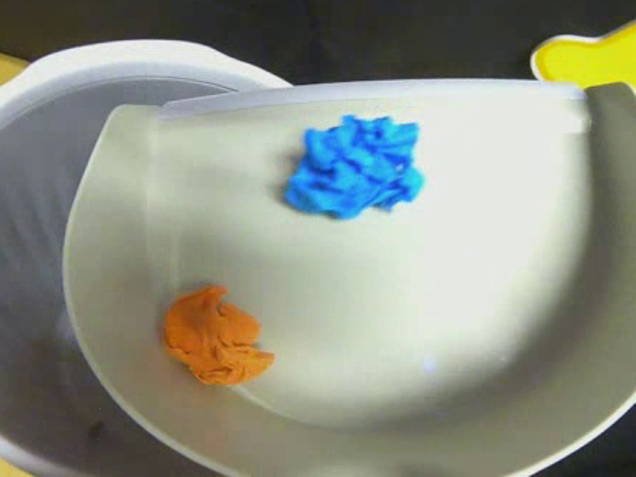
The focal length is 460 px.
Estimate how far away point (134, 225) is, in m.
0.159
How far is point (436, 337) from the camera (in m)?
0.151
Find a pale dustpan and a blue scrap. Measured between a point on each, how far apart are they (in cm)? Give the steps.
Pale dustpan: pixel (470, 316), depth ≈ 15.4 cm
Blue scrap: pixel (355, 175), depth ≈ 16.4 cm
Difference in the image plane ≈ 6.9 cm
Depth difference = 16.4 - 15.4 = 1.0 cm
Total distance = √(difference in the image plane² + depth difference²) = √(6.9² + 1.0²) = 7.0 cm
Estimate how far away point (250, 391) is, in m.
0.148
